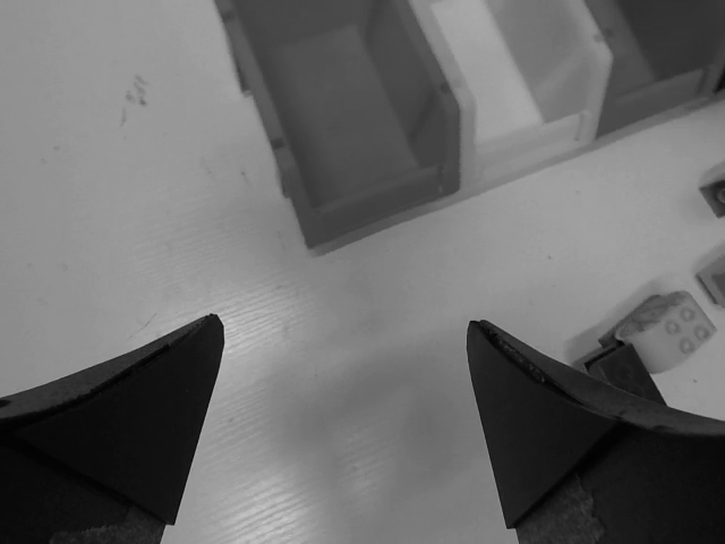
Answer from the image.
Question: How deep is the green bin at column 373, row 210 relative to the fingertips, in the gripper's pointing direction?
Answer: 14.9 centimetres in the pointing direction.

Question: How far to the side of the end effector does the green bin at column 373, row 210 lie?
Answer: About 1.2 centimetres right.

